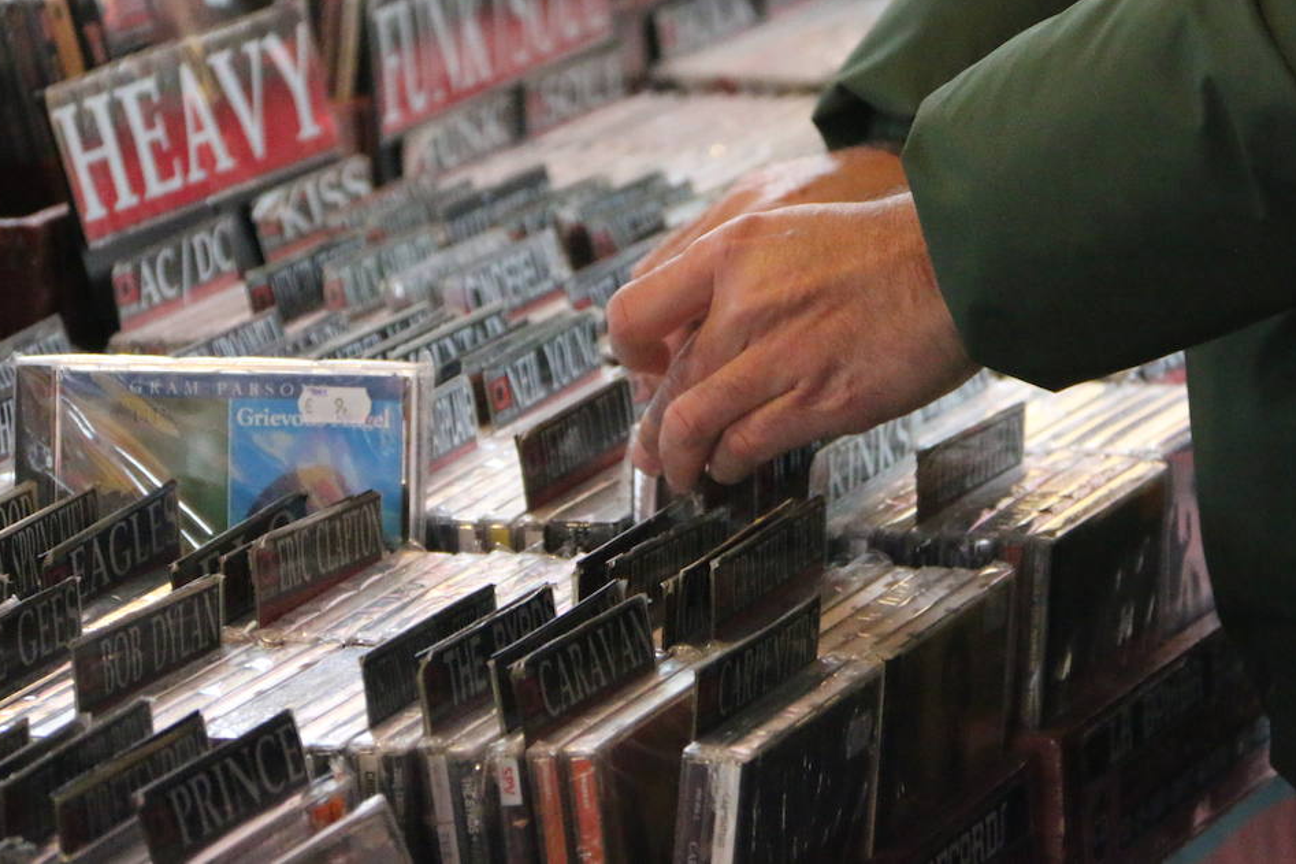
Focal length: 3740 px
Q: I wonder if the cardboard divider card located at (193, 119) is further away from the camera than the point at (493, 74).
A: no
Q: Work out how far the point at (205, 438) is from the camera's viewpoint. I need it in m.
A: 1.394
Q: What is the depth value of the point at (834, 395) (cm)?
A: 125.0
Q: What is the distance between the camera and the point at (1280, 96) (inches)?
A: 43.8
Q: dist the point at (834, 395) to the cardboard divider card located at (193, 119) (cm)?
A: 57.2
